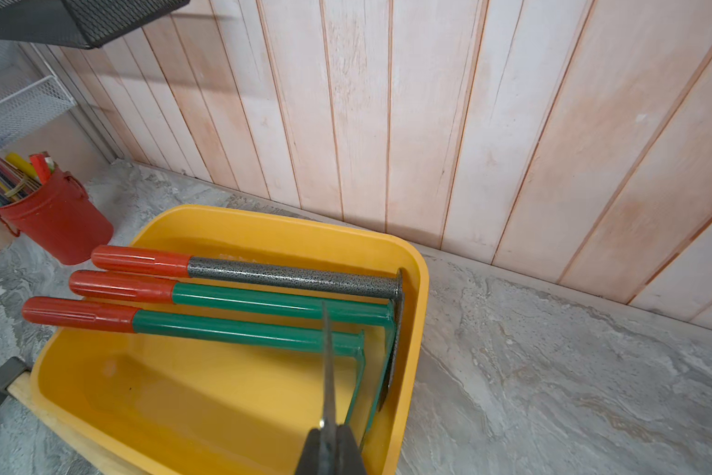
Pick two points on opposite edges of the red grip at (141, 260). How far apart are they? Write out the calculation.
Actual size: about 10.8 cm
Edges: (91, 255), (187, 266)
Size in pixels = sqrt((187 - 91)^2 + (266 - 255)^2) = 97 px
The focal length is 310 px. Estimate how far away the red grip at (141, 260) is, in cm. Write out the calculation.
Distance from the camera = focal length * actual size / size in pixels = 310 * 10.8 / 97 = 34.5 cm
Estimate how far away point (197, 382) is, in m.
0.341
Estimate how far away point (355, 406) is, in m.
0.294
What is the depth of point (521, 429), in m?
0.268
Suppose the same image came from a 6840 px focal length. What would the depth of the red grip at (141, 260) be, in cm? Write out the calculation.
Distance from the camera = focal length * actual size / size in pixels = 6840 * 10.8 / 97 = 761.6 cm
